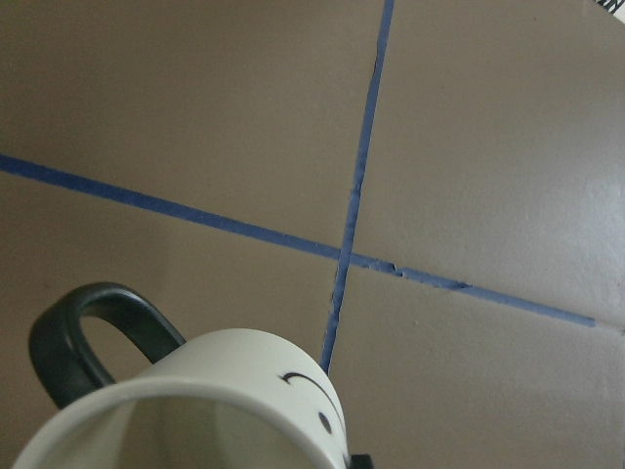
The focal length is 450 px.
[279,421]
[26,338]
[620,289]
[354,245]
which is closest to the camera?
[279,421]

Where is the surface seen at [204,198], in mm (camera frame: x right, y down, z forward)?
(-78, -27, 326)

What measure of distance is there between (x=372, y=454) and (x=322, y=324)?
0.12m

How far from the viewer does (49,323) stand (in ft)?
0.42

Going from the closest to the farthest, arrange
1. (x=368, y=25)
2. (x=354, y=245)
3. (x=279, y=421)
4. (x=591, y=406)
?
(x=279, y=421) < (x=354, y=245) < (x=368, y=25) < (x=591, y=406)

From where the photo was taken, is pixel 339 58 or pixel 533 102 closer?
pixel 339 58

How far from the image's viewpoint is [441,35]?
0.44m

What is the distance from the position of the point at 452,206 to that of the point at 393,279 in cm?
9.6

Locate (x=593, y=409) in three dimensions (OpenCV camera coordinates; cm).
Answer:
(30.0, 18.6, 48.3)

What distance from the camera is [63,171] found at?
0.29 meters

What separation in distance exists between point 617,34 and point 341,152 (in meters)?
0.45

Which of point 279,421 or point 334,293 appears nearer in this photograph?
point 279,421

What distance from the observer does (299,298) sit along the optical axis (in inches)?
13.81

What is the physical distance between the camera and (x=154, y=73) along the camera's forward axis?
1.044 feet

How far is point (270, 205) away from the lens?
1.137 ft

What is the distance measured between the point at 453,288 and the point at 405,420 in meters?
0.12

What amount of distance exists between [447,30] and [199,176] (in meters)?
0.29

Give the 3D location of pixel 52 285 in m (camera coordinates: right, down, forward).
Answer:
(-0.162, 0.031, 0.281)

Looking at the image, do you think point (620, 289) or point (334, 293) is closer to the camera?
point (334, 293)

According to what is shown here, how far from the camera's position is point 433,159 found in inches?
16.47

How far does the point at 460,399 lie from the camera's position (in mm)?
409

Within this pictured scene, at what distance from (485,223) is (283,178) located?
211 millimetres

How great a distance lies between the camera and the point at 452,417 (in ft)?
1.32
